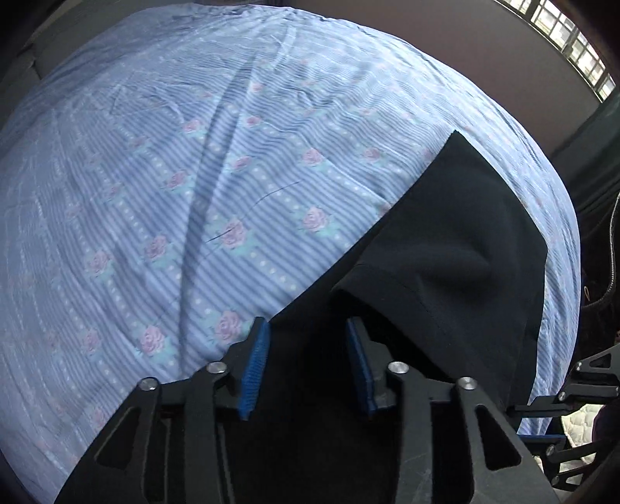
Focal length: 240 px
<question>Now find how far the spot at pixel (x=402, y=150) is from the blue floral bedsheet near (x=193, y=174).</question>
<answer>Roughly 20.1 centimeters</answer>
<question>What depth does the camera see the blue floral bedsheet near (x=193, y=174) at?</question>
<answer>Roughly 17.4 centimeters</answer>
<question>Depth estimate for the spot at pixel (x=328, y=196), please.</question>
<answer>Roughly 18.1 centimeters</answer>
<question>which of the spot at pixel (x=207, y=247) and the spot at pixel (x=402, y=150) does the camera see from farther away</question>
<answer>The spot at pixel (x=402, y=150)</answer>
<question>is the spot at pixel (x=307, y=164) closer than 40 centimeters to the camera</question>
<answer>Yes</answer>
